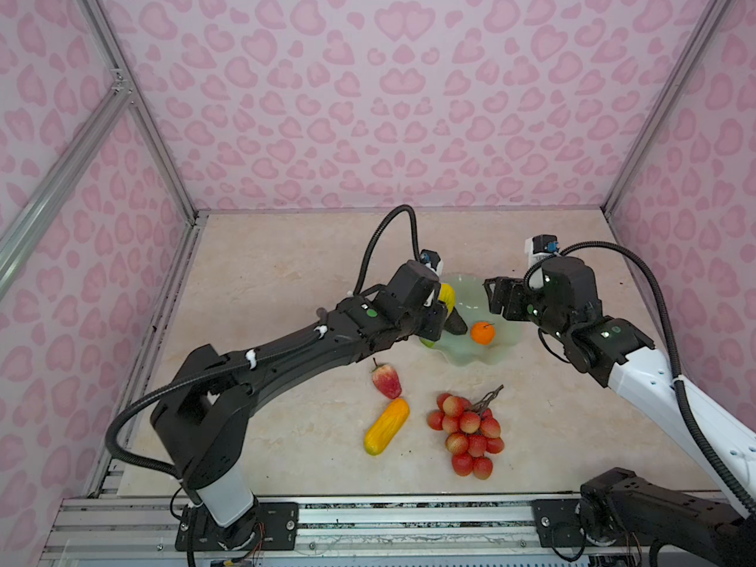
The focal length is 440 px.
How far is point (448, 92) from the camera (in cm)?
100.3
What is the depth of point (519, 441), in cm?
83.9
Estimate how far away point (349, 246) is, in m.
1.164
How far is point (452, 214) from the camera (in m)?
1.235
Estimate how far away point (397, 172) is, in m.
1.179
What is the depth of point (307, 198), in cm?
124.4
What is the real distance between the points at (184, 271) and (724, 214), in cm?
122.8
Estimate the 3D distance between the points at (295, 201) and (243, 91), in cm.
34.6
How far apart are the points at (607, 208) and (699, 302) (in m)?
0.377
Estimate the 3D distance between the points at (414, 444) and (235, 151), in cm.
80.7
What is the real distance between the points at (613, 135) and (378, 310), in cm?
83.1
